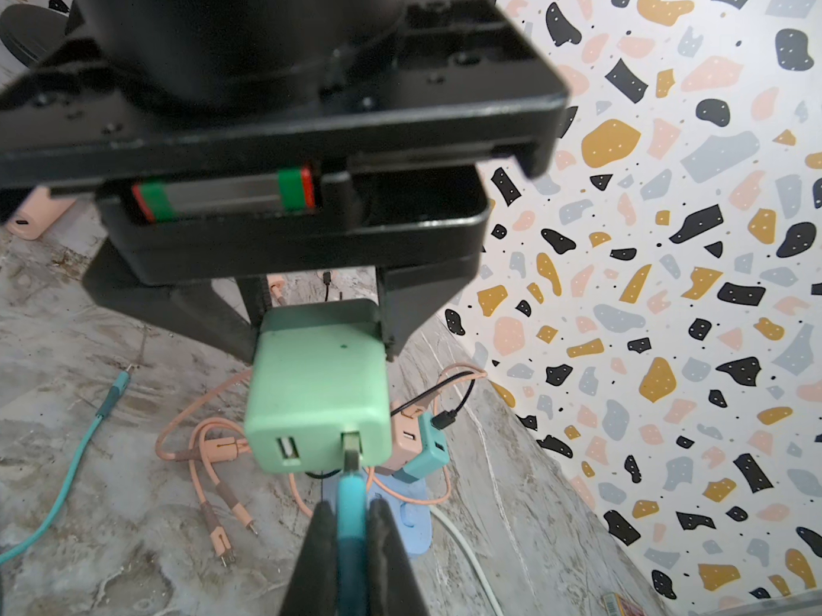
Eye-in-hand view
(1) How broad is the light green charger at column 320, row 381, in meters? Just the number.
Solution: 0.039
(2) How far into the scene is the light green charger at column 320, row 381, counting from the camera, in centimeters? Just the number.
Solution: 11.1
